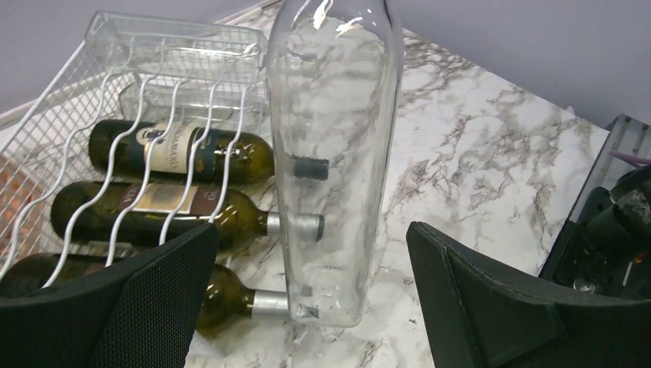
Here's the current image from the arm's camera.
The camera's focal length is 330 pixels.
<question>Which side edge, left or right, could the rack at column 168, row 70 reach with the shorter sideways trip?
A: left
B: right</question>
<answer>A</answer>
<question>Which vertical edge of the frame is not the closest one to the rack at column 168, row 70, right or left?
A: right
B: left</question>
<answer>A</answer>
